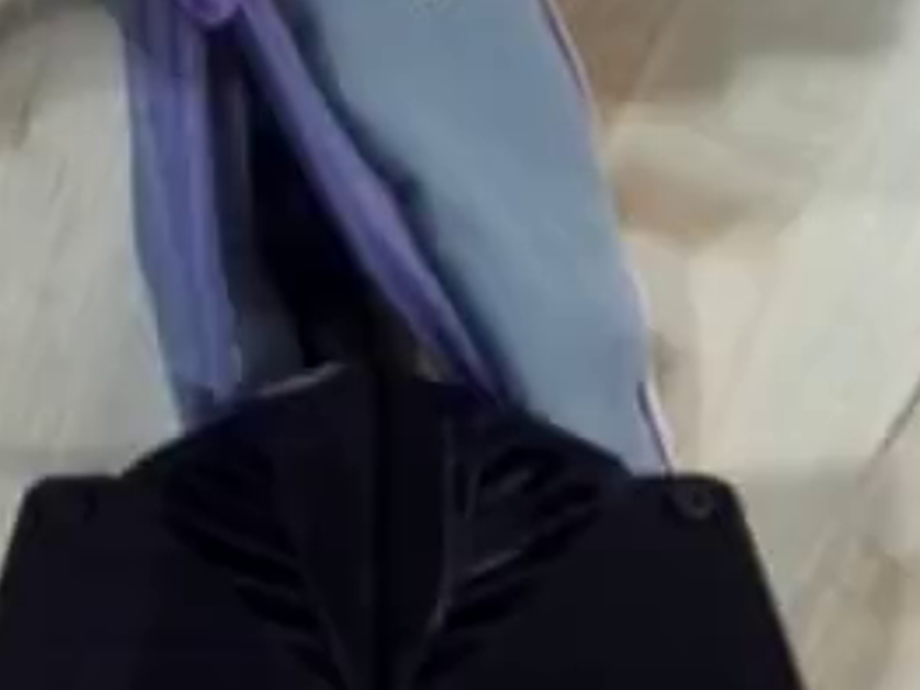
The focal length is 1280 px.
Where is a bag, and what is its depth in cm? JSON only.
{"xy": [358, 89], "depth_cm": 19.5}
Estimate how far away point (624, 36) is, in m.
0.272
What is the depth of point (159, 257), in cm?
21.4
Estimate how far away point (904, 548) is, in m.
0.306
